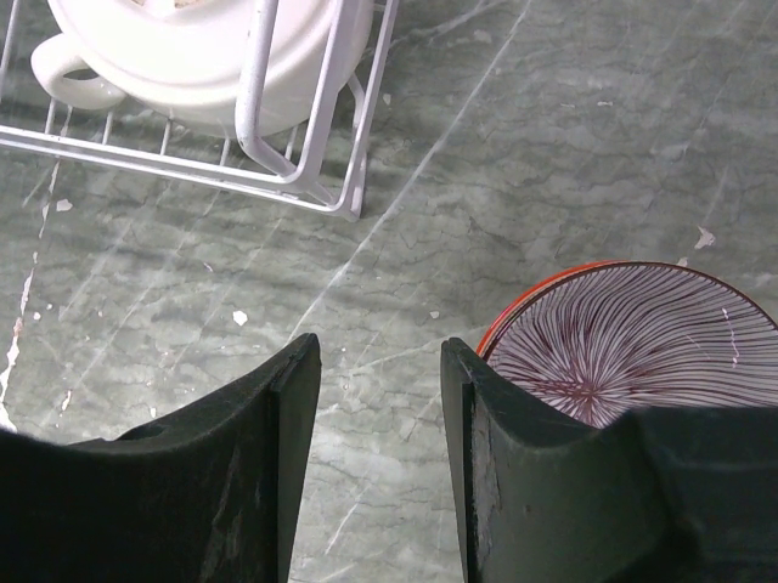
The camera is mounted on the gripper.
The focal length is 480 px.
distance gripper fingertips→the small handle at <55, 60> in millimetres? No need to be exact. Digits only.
149
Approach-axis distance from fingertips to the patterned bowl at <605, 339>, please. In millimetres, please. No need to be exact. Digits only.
24
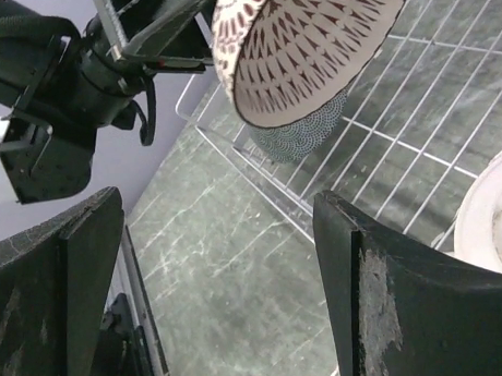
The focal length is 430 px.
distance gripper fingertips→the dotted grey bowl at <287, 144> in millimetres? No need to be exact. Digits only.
252
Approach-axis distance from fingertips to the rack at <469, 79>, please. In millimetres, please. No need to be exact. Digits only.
184
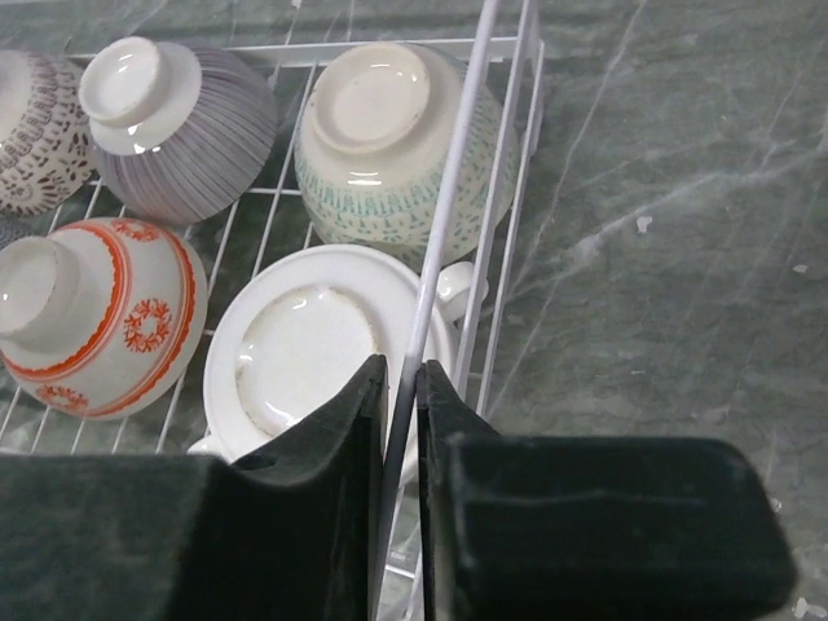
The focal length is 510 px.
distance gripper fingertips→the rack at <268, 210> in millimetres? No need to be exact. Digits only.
228
